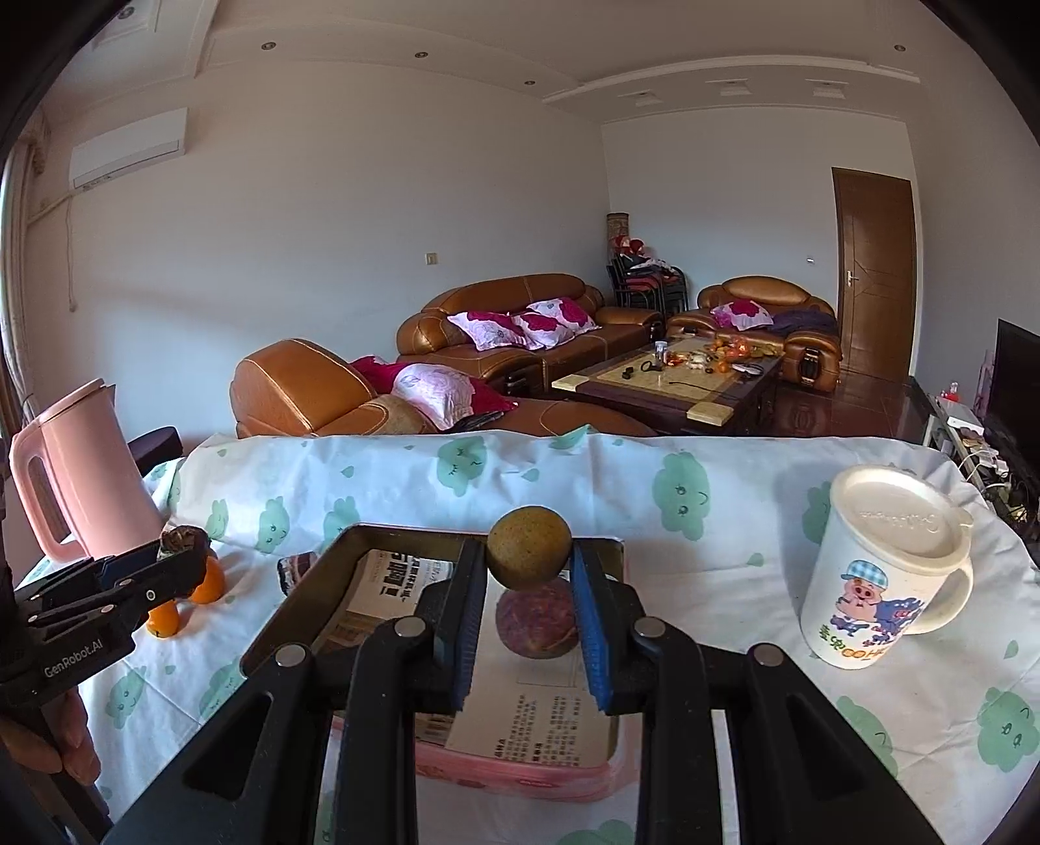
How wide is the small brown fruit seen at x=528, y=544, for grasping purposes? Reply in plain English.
Close to 0.9 inches.

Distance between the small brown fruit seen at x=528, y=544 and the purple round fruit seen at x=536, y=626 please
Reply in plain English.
Close to 4.1 inches.

